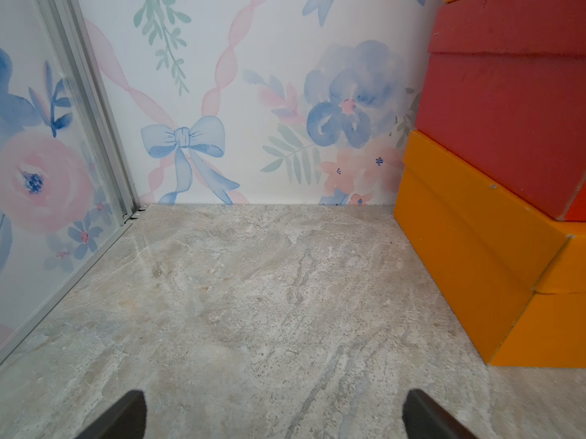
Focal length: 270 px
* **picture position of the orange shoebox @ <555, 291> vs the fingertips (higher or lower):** higher
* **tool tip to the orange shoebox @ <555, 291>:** 195 mm
